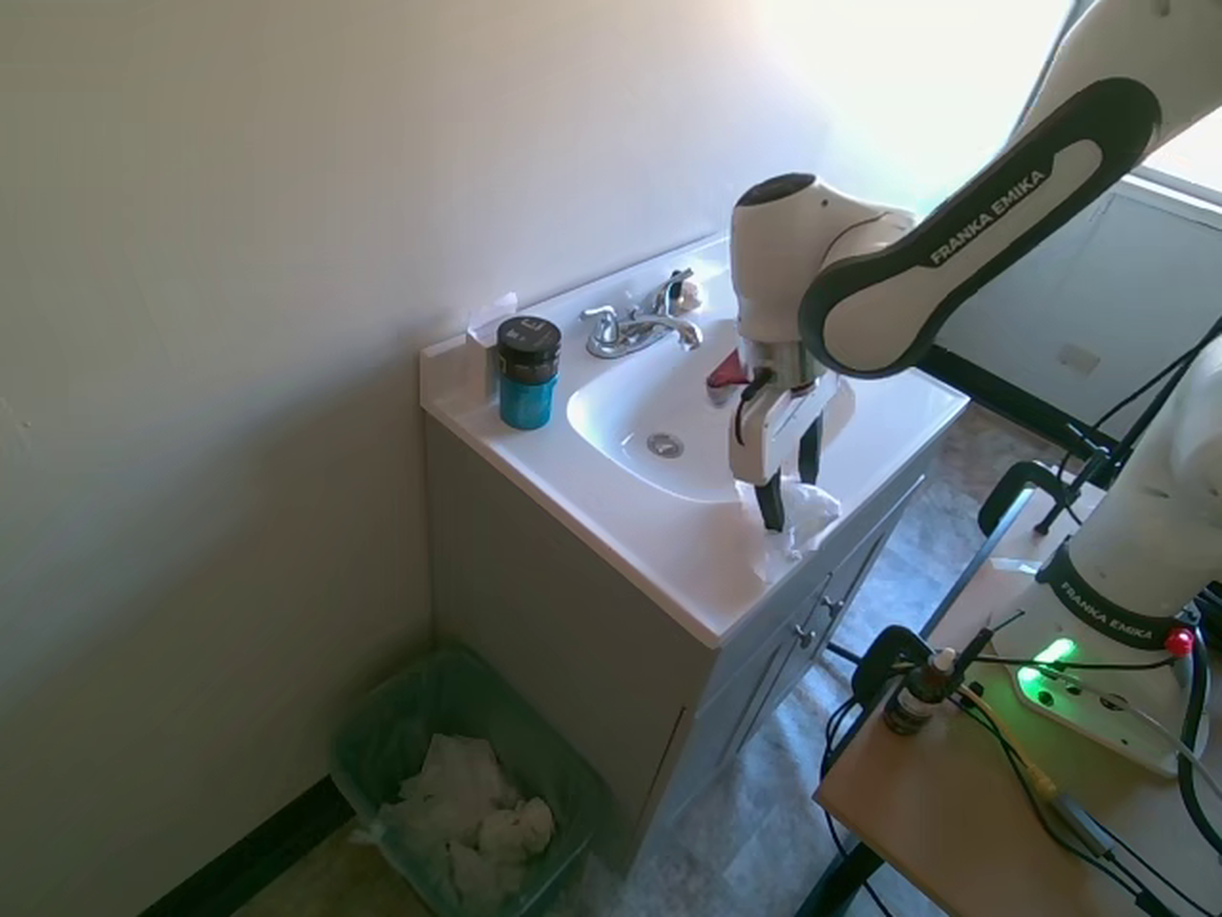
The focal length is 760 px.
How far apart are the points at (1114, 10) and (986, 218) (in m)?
0.140
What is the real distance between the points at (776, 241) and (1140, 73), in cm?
25.6
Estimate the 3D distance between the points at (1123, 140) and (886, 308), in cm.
16.5
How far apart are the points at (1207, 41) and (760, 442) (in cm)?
39.8
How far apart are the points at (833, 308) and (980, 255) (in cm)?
10.1
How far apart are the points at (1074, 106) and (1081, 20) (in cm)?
8.5
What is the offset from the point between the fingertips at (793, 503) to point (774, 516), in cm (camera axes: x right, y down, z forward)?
-3.1, 1.1, -4.5
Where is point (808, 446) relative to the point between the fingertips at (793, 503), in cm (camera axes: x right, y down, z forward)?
1.5, -6.3, -0.5
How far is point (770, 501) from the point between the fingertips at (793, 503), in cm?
7.1
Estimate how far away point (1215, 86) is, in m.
0.462
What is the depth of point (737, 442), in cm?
69.6
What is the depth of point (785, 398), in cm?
71.0
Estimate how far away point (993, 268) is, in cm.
51.6
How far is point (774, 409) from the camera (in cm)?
69.5
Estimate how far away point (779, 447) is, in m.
0.724
